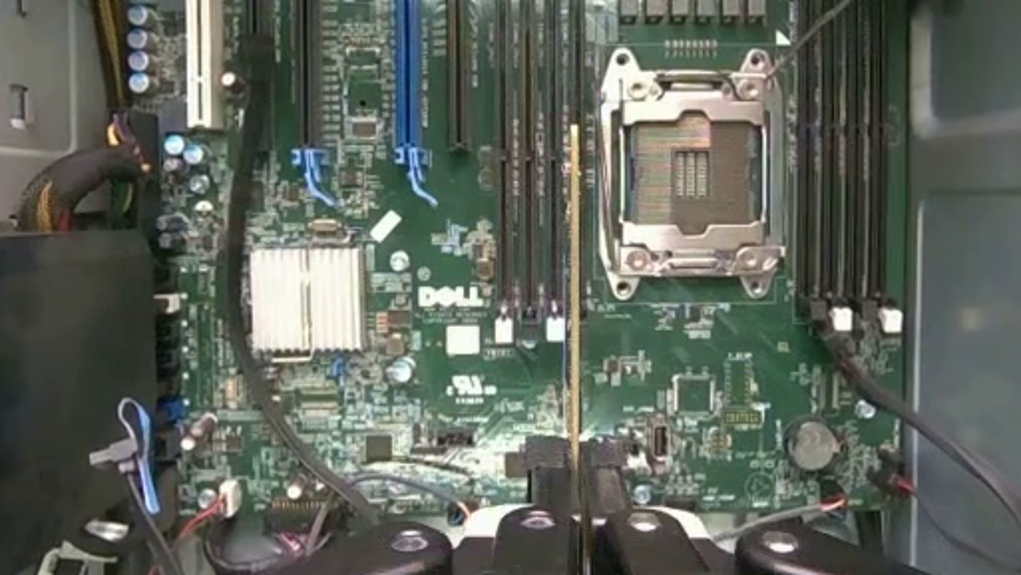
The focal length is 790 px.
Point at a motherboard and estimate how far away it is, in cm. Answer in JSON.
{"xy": [546, 46], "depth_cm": 32.3}
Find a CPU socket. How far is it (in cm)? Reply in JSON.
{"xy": [691, 144], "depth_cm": 32.5}
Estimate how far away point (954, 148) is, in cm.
30.0
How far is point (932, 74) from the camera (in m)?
0.320
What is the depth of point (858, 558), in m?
0.099
